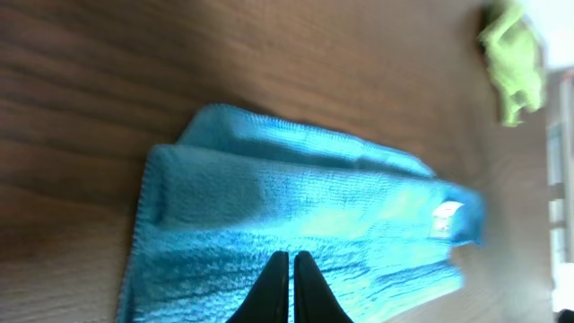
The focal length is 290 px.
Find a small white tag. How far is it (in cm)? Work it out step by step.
Location: (445, 211)
Opposite edges: (436, 237), (450, 201)
Span in the image = √((450 - 436)² + (237 - 201)²) = 39 px
Real span ≈ 3.8 cm
Depth = focal length · real span / span in the image = 290 · 3.8 / 39 = 28.3 cm
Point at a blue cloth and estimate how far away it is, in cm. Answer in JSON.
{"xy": [265, 184], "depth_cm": 13.4}
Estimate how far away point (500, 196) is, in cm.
45.2
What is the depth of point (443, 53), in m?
0.332
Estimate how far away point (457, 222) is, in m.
0.294
